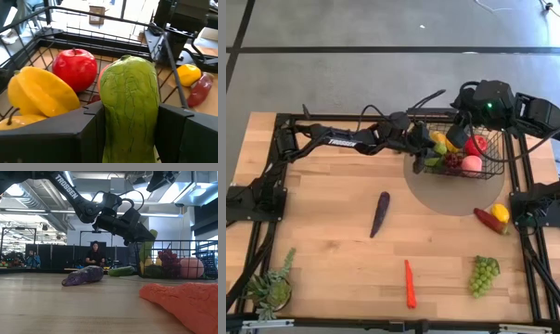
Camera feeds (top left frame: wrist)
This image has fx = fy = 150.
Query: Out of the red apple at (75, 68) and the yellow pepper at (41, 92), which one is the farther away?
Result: The red apple
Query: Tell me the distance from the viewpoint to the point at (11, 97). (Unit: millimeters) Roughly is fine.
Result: 197 mm
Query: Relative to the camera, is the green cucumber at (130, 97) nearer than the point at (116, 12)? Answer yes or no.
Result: Yes
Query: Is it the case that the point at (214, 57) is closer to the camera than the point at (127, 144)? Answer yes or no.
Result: No
